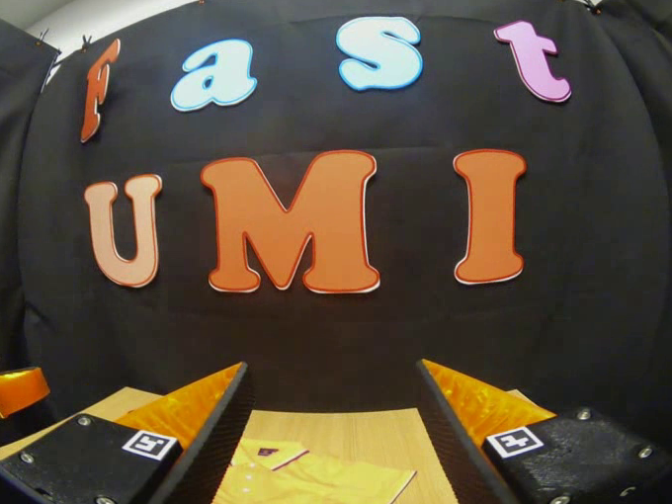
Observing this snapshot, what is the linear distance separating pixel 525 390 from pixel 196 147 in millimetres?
1047

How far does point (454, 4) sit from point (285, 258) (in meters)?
0.860

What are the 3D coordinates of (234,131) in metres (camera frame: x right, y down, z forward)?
(-0.217, -0.288, 0.608)

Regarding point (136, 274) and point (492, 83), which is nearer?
point (492, 83)

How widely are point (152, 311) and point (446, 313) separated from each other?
67.8 centimetres

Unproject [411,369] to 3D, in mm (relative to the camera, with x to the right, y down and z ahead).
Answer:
(168, 298, 650)

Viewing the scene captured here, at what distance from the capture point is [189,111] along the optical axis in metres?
0.611

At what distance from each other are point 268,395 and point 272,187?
55.6cm

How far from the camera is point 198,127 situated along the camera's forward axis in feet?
2.010

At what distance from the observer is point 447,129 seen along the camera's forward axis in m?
0.583

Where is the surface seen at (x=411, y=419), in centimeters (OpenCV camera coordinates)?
(17.6, 44.5, 62.8)

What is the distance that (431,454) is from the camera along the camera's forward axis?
1.561 ft

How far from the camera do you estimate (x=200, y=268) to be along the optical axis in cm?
64.4

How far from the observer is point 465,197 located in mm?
593

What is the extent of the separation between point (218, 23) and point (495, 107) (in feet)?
2.427

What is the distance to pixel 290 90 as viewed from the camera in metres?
0.593

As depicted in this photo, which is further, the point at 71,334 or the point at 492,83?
the point at 71,334

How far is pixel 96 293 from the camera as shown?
0.686 m

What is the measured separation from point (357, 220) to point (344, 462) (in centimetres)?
54.4

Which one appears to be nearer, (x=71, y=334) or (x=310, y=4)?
(x=310, y=4)

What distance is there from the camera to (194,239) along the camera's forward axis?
63.6cm
